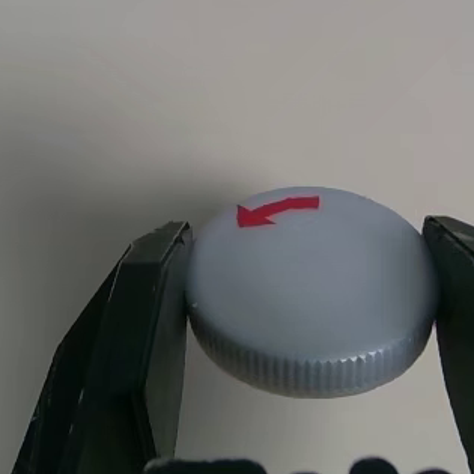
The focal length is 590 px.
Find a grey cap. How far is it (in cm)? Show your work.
Location: (313, 285)
Edge pixels: (187, 292), (435, 292)
Apparent size = 435 - 187 = 248 px
True size ≈ 4.6 cm
Depth = focal length * true size / apparent size = 590 * 4.6 / 248 = 10.9 cm
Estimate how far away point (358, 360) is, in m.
0.10
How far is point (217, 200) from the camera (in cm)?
20.4
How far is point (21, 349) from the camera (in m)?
0.18
